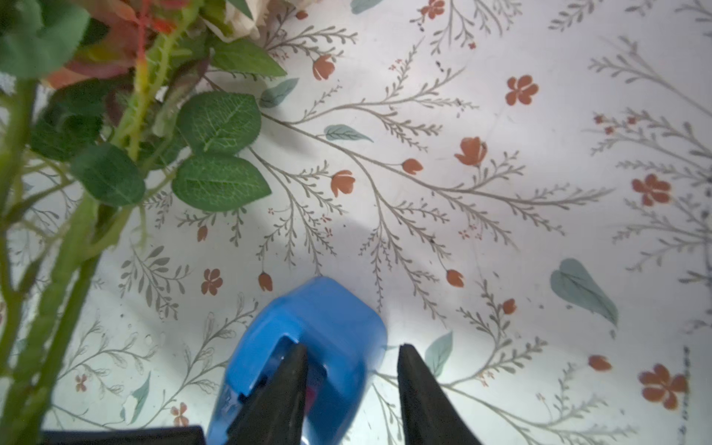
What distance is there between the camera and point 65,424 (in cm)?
17.7

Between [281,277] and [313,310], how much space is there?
0.055 metres

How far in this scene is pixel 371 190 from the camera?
0.147 m

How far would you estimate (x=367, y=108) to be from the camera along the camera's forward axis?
0.153 m

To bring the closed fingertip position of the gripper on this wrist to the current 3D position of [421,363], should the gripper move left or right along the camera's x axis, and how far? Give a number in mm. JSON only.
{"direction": "right", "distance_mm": 22}

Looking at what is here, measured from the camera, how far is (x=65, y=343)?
87 millimetres

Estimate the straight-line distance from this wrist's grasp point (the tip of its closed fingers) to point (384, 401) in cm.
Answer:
5.7

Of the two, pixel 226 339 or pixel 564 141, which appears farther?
pixel 226 339

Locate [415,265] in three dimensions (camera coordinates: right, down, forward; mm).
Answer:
(34, 24, 137)

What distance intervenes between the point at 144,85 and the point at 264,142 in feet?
0.231

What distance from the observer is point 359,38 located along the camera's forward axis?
0.160 metres

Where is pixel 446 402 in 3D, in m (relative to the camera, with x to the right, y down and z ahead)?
(0.025, 0.046, 0.067)

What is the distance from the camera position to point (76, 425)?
17.4cm

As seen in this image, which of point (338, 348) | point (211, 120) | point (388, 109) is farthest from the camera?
point (388, 109)

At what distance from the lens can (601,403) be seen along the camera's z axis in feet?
0.368

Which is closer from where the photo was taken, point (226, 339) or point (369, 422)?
point (369, 422)

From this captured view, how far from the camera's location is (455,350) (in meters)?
0.128

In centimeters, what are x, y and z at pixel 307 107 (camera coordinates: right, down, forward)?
(-3.0, -6.7, 16.3)

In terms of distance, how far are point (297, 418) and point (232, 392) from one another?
0.114 feet

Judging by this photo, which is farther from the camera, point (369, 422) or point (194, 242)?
point (194, 242)

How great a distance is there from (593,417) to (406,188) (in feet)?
0.427

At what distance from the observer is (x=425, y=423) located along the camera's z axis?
0.063m

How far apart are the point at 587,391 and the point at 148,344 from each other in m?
0.253

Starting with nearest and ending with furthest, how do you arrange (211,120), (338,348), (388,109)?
1. (338,348)
2. (211,120)
3. (388,109)

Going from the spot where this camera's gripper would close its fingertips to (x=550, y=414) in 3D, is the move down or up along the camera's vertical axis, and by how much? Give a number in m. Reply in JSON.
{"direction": "down", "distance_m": 0.035}

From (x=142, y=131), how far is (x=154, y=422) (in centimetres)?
17.2

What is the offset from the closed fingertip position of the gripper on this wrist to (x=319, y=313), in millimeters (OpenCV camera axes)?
(-15, -13, 10)
